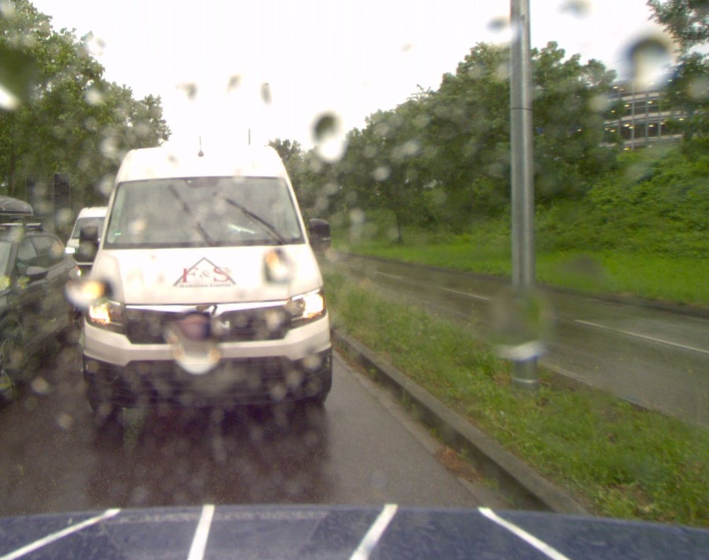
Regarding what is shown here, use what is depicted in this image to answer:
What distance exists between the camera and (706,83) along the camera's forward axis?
12296mm

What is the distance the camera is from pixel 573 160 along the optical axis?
79.0 ft

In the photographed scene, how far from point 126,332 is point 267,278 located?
117 cm

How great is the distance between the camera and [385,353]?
658 cm

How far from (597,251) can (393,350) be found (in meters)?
21.4

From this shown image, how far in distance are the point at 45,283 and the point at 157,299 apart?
301 cm

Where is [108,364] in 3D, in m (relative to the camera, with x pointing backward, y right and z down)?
(-3.52, -1.73, 0.61)

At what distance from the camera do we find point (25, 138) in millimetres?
19421

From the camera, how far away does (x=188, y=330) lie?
364cm

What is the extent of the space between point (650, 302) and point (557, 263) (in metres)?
8.95

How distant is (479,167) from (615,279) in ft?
31.5

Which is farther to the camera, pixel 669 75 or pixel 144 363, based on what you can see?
pixel 669 75

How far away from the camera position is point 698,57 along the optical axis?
14.2m

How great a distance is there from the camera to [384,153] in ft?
125

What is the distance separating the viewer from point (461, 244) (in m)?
36.8

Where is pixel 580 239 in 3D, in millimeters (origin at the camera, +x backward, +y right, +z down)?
(-28920, 9837, -2017)

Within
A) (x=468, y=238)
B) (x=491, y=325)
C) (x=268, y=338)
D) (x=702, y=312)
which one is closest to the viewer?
(x=268, y=338)

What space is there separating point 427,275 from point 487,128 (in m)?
6.75

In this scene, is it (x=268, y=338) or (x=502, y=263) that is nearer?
(x=268, y=338)

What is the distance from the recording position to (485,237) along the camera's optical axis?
3527 centimetres

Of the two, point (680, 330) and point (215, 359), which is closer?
point (215, 359)

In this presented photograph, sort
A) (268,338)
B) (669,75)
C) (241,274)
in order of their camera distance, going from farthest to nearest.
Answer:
(669,75)
(241,274)
(268,338)

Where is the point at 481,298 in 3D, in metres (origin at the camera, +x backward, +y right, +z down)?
(-14.96, 2.87, 0.42)
